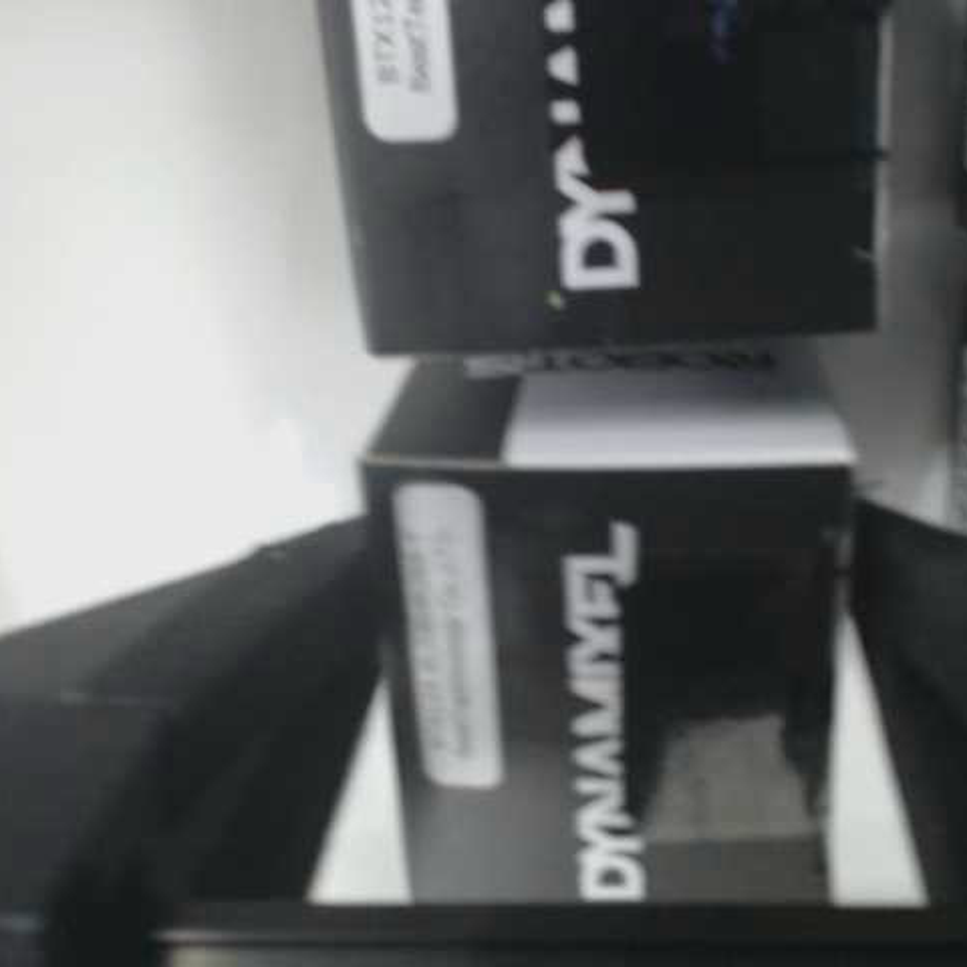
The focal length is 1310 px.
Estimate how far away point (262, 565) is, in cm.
12.9
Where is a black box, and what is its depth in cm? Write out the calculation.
Position in the image: (613, 542)
Edges: (392, 636), (833, 628)
Size in pixels = √((833 - 392)² + (636 - 628)²) = 441 px
Real size ≈ 4.3 cm
Distance = focal length × real size / size in pixels = 1310 × 4.3 / 441 = 12.8 cm
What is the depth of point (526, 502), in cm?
12.2
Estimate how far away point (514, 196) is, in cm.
11.2
